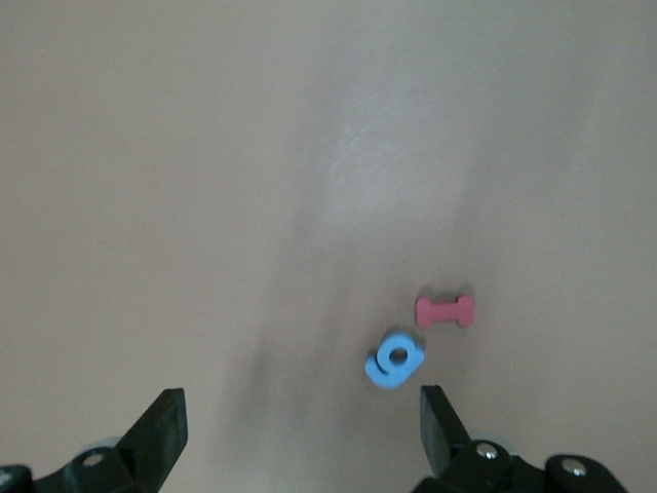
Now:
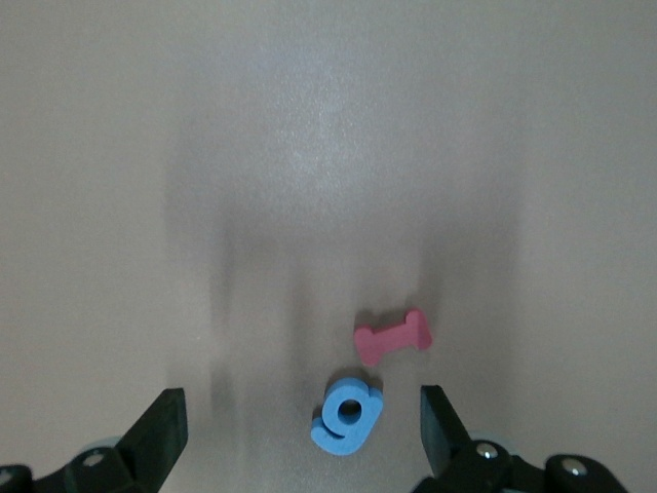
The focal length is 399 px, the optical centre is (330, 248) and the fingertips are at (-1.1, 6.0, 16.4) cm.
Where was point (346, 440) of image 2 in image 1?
[391, 377]
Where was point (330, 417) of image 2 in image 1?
[382, 357]
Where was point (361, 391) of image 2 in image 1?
[410, 344]
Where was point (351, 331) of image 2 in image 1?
[414, 299]
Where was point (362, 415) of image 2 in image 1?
[407, 361]
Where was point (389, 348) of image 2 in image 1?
[439, 318]
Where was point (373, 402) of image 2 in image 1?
[416, 354]
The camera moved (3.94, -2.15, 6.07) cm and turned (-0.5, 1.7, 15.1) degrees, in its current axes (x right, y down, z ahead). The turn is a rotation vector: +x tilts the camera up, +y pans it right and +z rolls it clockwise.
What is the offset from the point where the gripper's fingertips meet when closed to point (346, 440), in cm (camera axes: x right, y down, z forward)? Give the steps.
Same point in image 1: (391, 377)
Lens distortion: small
Corrected for the turn = (391, 377) rotated by (0.5, -1.7, -15.1) degrees = (410, 354)
Shift in y = 354 - 440 = -86 px
Pixels from centre = 354 - 248 = 106 px
Depth = (focal length × move down - pixels from centre × move ahead) / shift = (399 × (-2.15) - 106 × 6.07) / (-86) = (-857.85 - 643.42) / (-86) = -1501.27 / (-86) = 17.5 cm
Right of the camera = (x - centre x) × depth / focal length = (346 - 330) × 17.5 / 399 = 0.7 cm
Down from the camera = (y - centre y) × depth / focal length = (440 - 248) × 17.5 / 399 = 8.4 cm
Offset = (right, down, depth) - fingertips = (0.7, 8.4, 17.5) - (-1.1, 6.0, 16.4) = (1.8, 2.4, 1.1) cm
Between the fingers? no
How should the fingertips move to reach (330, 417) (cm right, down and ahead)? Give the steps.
Same point in image 1: (382, 357)
Lens distortion: small
Corrected for the turn = (382, 357) rotated by (0.5, -1.7, -15.1) degrees = (396, 337)
Shift in y = 337 - 417 = -80 px
Pixels from centre = 337 - 248 = 89 px
Depth = (focal length × move down - pixels from centre × move ahead) / shift = (399 × (-2.15) - 89 × 6.07) / (-80) = (-857.85 - 540.23) / (-80) = -1398.08 / (-80) = 17.5 cm
Right of the camera = (x - centre x) × depth / focal length = (330 - 330) × 17.5 / 399 = 0.0 cm
Down from the camera = (y - centre y) × depth / focal length = (417 - 248) × 17.5 / 399 = 7.4 cm
Offset = (right, down, depth) - fingertips = (0.0, 7.4, 17.5) - (-1.1, 6.0, 16.4) = (1.1, 1.4, 1.1) cm
Between the fingers? maybe
